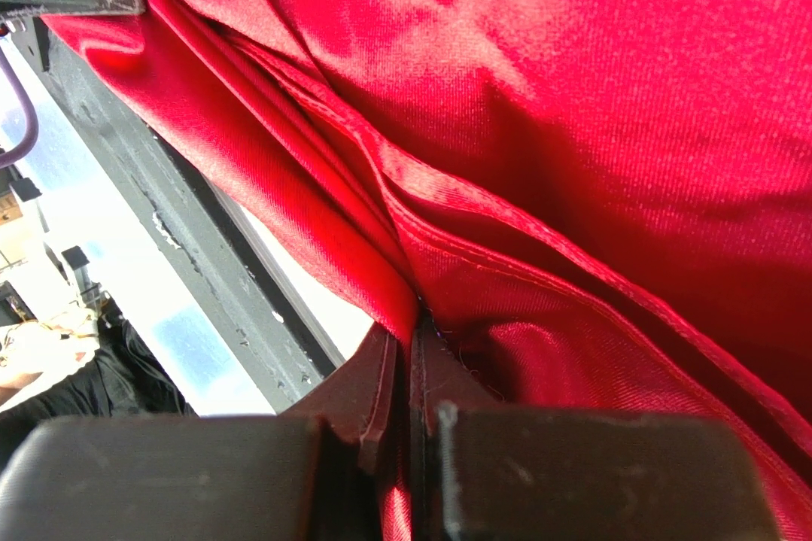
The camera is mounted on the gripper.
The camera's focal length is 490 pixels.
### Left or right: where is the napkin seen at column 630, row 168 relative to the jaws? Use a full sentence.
Measured against the claw, the napkin seen at column 630, row 168 lies right.

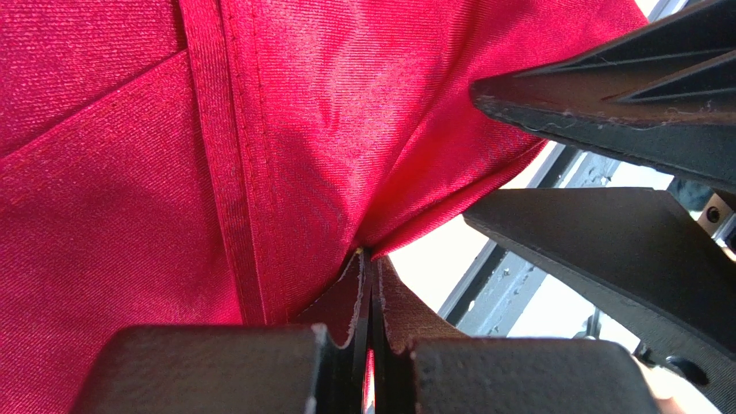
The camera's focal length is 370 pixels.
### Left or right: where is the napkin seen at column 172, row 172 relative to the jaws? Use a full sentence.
Measured against the claw, the napkin seen at column 172, row 172 lies left.

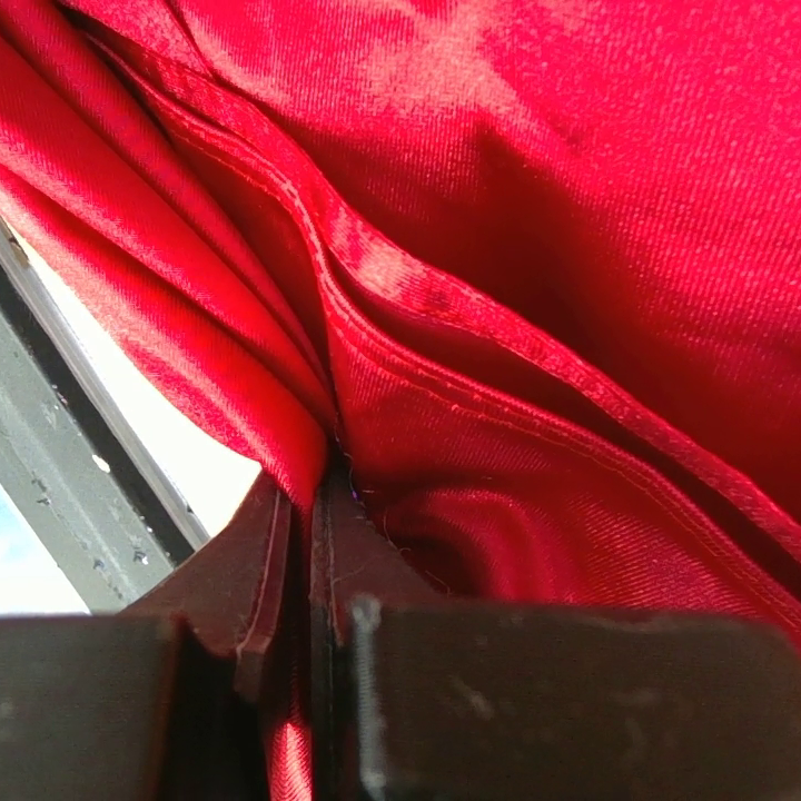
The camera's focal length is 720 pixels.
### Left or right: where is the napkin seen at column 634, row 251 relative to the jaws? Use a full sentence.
Measured against the claw, the napkin seen at column 634, row 251 lies right.

